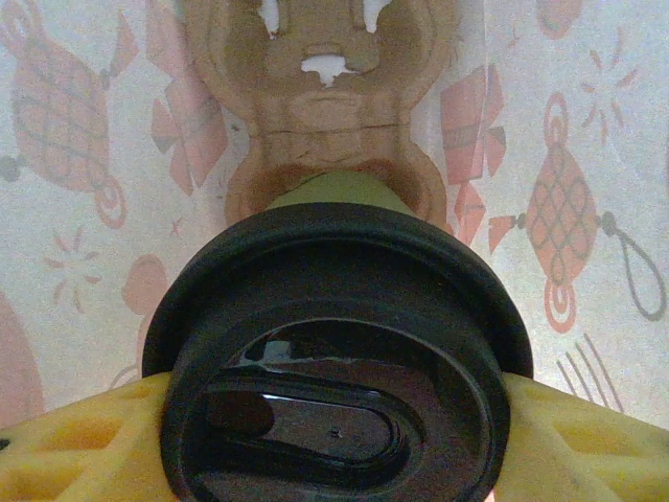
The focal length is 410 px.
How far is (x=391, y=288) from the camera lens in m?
0.07

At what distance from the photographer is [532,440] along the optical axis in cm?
7.2

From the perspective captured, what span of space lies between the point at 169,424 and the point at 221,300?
24 millimetres

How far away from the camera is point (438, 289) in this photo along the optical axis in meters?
0.08

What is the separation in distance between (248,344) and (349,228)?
2.7 centimetres

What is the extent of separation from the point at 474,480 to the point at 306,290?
5.3 centimetres

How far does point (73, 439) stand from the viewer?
72 millimetres

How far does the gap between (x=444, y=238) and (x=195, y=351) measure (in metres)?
0.05

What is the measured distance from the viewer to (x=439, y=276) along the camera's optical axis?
80 mm

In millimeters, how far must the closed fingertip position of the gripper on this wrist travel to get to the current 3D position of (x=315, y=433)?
15

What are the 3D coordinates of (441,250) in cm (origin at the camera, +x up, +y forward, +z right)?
(0.0, 7.7, 2.0)

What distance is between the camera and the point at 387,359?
73mm

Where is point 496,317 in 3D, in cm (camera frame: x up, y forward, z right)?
(-1.3, 8.3, 3.3)

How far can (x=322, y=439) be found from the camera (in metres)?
0.08

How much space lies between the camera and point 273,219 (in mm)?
79

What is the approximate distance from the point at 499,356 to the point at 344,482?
4.2 centimetres

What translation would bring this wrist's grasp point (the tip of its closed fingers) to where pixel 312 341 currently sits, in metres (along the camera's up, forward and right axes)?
(0.018, -0.022, -0.005)

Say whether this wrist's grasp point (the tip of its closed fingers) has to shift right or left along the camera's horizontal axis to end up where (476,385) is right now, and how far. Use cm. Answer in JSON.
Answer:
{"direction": "right", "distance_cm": 2.4}

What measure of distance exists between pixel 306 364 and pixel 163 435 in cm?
3.2

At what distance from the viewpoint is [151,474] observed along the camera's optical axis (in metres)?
0.07

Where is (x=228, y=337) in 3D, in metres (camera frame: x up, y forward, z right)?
(-0.014, 0.068, -0.017)
